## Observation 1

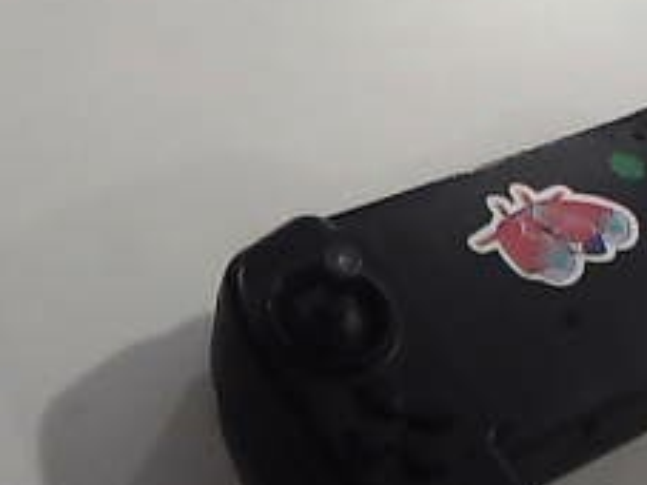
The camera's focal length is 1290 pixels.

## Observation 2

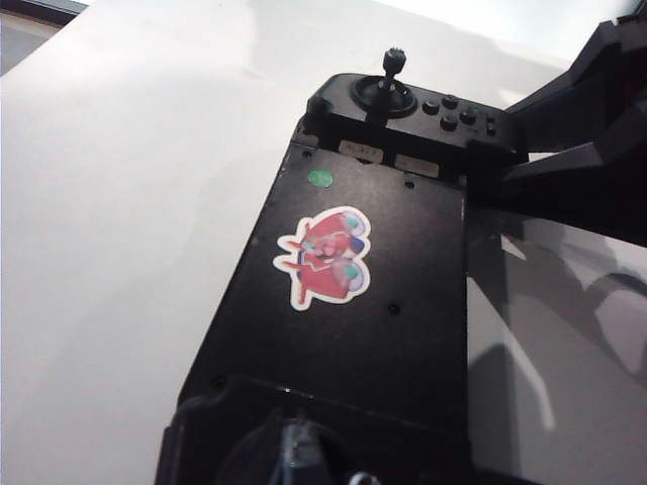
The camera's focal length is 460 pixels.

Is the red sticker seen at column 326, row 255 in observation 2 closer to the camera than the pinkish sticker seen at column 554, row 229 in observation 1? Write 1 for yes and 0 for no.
1

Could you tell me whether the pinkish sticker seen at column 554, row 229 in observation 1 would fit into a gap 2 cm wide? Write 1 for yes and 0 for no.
0

